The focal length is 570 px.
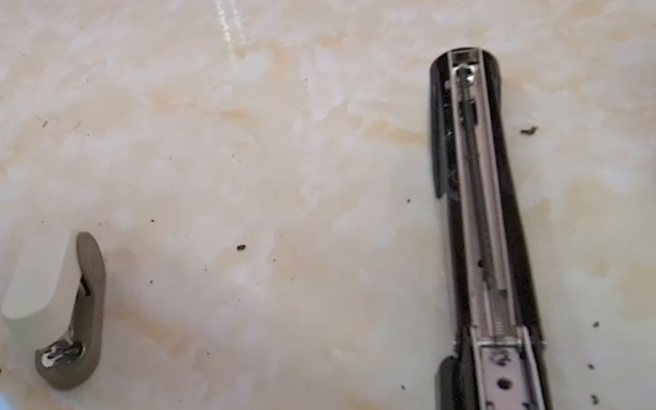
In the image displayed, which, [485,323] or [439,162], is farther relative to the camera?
[439,162]

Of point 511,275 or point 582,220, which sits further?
point 582,220

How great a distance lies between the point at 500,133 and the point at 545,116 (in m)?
0.054

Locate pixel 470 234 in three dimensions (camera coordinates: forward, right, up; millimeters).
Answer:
(211, 47, -11)

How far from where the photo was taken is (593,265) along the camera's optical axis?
8.98 inches

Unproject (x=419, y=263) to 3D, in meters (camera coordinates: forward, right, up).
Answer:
(0.238, 0.034, -0.023)

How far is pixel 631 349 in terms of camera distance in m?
0.203

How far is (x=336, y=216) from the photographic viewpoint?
0.261 m

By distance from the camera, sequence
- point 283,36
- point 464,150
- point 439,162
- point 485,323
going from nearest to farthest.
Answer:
point 485,323, point 464,150, point 439,162, point 283,36

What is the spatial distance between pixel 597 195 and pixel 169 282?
0.575 feet

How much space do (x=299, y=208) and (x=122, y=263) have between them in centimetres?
8.6

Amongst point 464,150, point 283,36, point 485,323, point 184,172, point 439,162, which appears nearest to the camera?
point 485,323

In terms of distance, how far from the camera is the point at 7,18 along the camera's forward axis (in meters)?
0.465

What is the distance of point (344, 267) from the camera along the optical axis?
24.1 centimetres

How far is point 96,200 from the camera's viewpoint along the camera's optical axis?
294 mm

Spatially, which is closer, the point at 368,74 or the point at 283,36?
the point at 368,74

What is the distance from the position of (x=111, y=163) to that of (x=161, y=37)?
119 millimetres

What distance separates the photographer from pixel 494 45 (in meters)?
0.327

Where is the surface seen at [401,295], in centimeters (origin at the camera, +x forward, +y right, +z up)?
(22.8, 2.6, -3.4)

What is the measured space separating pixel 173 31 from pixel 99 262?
0.198 m

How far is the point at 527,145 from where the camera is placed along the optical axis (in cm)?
27.5

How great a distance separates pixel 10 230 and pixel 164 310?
0.117 m

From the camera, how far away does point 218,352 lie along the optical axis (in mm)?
219
